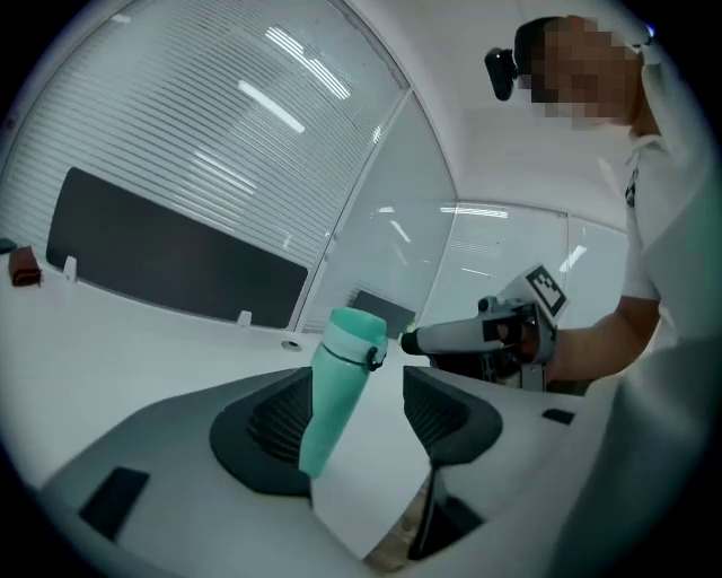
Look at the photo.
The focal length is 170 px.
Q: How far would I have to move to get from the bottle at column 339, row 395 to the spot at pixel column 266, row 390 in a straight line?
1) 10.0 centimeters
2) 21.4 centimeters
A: 1
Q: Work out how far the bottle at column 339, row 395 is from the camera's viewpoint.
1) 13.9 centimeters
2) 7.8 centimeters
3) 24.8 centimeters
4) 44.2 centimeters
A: 1
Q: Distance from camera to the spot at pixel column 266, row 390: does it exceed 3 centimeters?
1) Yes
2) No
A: 1
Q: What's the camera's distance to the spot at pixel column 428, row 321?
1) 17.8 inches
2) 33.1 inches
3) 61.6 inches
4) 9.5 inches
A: 3
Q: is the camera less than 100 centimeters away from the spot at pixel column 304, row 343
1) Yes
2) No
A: 1
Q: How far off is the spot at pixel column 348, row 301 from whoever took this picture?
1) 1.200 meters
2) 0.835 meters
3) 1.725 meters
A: 2
